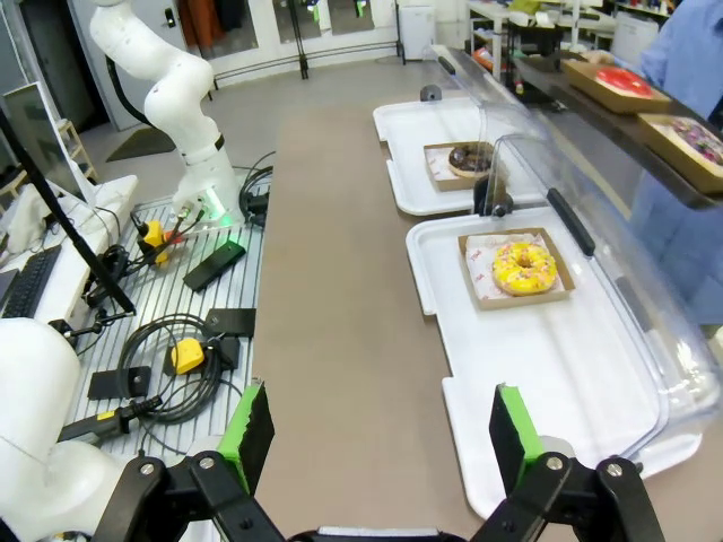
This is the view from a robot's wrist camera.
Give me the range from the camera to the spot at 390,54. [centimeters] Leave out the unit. 416.8
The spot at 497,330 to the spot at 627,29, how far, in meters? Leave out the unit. 3.215
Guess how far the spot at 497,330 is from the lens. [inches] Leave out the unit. 20.2
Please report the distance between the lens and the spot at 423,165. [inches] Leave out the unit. 31.5
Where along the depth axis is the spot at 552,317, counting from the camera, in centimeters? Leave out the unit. 51.3
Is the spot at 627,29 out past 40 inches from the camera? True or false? true
